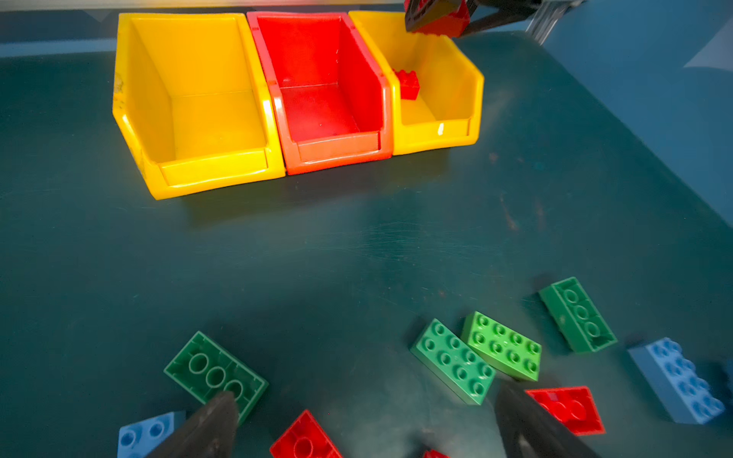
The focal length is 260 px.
Would the hand remain short of the lime green brick seen at column 505, row 349 following a 60 millimetres forward move along its axis? (Y/N)
Y
Would you need to slide right to line up with the lime green brick seen at column 505, row 349? (Y/N)
Y
